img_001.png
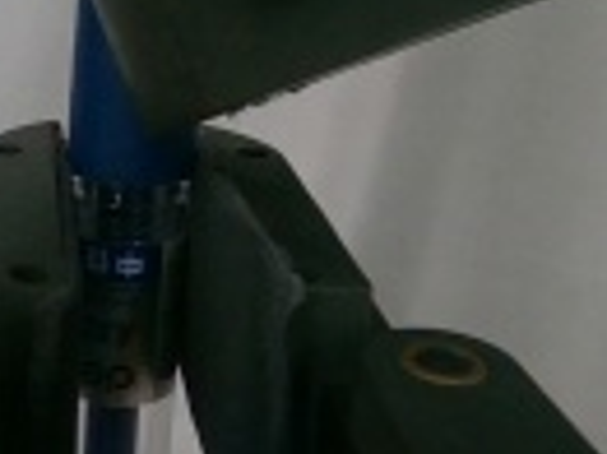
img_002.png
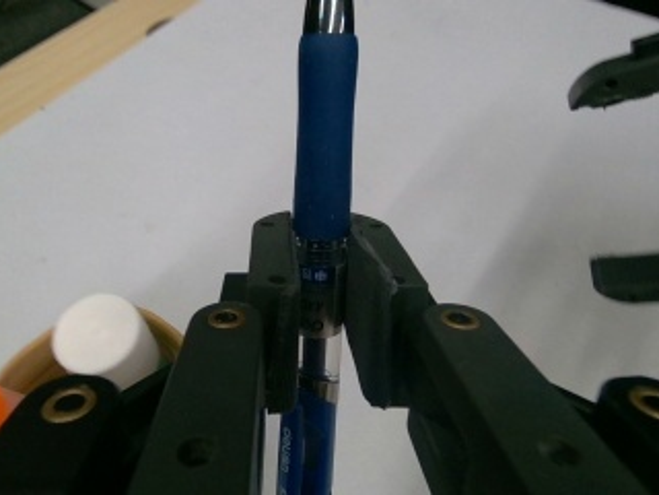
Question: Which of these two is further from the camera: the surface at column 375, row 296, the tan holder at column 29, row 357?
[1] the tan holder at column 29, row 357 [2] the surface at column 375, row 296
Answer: 1

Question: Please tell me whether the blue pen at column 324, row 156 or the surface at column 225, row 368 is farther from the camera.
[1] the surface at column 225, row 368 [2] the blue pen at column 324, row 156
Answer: 2

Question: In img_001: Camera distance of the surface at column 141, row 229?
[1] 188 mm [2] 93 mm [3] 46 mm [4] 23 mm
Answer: 2

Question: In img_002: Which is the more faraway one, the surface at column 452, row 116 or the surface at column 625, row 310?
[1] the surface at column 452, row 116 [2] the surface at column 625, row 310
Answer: 1

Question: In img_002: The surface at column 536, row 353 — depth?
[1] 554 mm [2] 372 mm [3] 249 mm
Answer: 3

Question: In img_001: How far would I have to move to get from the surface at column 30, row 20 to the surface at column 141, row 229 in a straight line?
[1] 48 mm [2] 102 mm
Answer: 2

